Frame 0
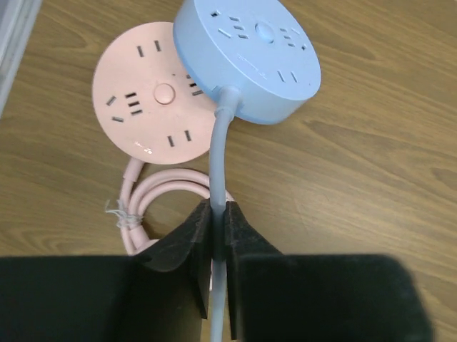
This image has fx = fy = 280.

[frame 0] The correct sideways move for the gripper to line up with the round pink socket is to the left.
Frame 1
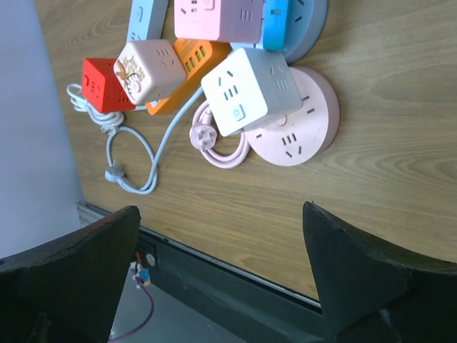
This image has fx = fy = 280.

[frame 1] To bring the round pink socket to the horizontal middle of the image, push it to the left.
